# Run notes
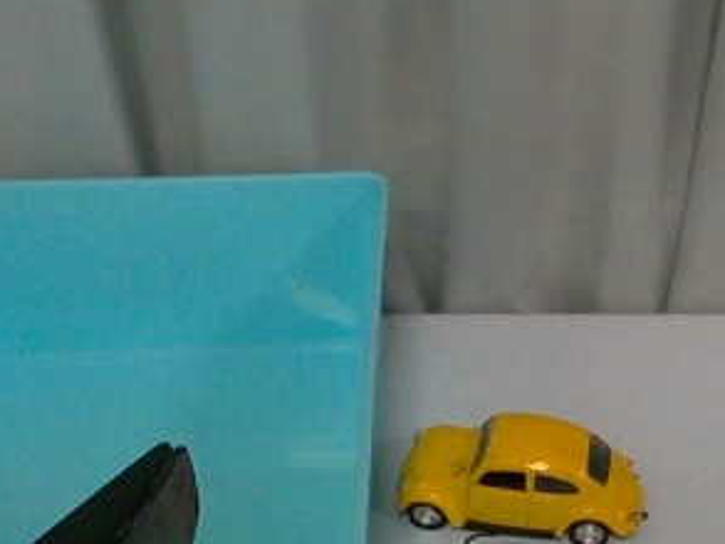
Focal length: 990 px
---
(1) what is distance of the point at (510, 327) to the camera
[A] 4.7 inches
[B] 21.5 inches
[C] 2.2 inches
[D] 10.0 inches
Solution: [B]
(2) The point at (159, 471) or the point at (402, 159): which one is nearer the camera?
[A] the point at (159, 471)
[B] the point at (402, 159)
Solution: [A]
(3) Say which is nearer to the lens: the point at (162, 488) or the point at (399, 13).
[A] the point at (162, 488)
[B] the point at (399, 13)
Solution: [A]
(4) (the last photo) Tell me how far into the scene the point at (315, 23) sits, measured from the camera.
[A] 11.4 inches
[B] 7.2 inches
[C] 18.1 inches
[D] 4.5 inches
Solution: [C]
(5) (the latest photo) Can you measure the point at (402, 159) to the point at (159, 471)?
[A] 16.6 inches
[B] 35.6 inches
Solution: [A]
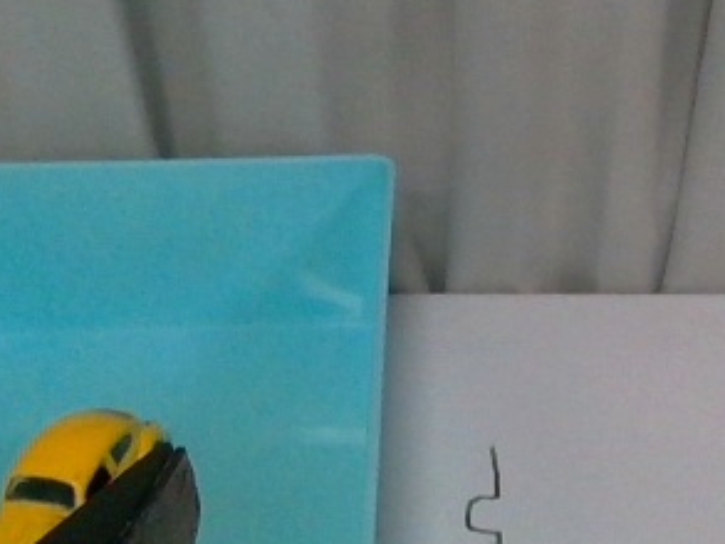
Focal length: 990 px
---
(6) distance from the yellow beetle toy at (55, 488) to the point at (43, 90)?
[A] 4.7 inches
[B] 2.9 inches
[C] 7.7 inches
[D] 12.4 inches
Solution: [C]
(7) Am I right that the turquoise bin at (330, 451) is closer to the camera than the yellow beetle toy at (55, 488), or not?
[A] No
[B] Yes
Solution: [A]
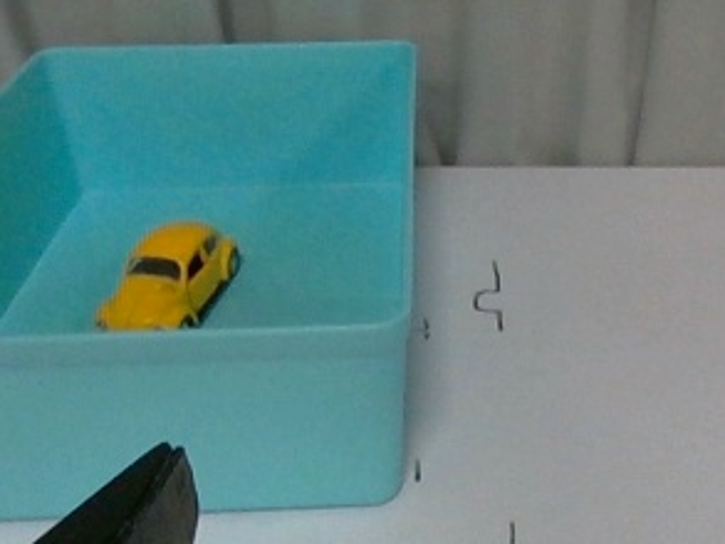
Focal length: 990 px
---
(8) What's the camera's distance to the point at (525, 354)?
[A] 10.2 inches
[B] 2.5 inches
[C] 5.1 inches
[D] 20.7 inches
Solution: [D]
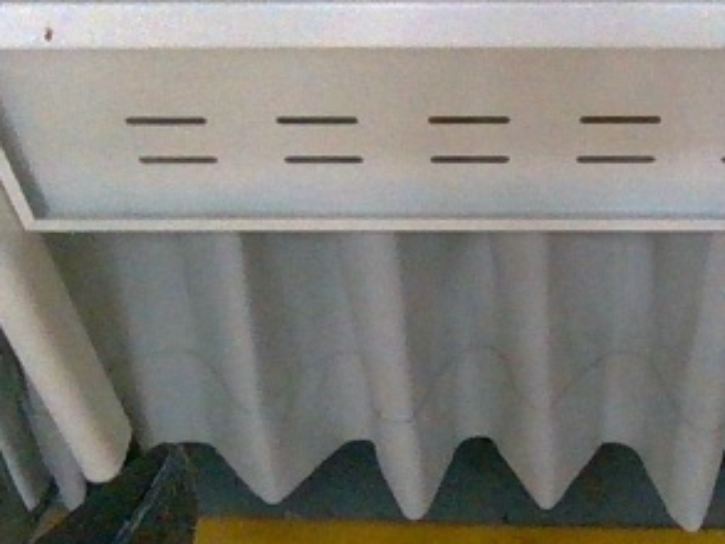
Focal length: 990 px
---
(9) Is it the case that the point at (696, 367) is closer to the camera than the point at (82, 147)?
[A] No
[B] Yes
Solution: [A]
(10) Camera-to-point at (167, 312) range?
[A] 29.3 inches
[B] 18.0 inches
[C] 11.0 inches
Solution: [A]
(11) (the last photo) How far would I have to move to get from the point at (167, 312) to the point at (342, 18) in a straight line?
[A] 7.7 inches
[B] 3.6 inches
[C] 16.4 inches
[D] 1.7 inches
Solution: [C]
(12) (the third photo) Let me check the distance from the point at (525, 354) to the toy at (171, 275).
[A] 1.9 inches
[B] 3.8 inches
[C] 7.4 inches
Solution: [C]
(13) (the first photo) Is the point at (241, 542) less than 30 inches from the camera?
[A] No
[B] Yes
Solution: [B]
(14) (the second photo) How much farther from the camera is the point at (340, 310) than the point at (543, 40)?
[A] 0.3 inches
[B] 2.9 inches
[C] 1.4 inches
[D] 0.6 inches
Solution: [B]
